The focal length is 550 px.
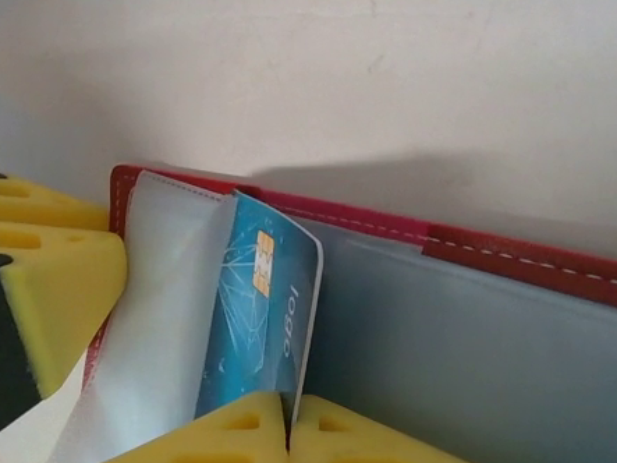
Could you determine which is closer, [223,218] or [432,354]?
[432,354]

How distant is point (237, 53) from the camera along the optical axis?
12.6cm

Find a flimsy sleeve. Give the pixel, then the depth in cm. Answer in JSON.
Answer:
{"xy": [155, 296], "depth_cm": 14.0}

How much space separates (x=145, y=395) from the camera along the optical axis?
0.143 m

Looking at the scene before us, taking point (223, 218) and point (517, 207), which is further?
point (223, 218)

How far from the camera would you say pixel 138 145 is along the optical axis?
0.153m

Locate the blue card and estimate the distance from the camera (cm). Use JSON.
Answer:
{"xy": [258, 311], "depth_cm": 10.4}

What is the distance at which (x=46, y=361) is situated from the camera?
121 millimetres

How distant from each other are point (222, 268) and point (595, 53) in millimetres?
80

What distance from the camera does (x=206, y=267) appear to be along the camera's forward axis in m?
0.125

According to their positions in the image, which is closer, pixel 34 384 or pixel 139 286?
pixel 34 384

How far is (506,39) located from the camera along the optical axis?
0.087 m

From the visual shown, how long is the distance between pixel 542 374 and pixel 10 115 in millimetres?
210

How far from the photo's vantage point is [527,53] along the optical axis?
0.085 m

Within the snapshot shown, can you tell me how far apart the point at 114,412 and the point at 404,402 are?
96mm

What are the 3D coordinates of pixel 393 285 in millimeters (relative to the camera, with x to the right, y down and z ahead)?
(15, 10, 99)

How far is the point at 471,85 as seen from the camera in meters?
0.090

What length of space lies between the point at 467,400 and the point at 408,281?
22 millimetres

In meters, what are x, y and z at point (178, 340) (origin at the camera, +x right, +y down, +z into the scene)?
(-0.032, 0.027, 0.132)
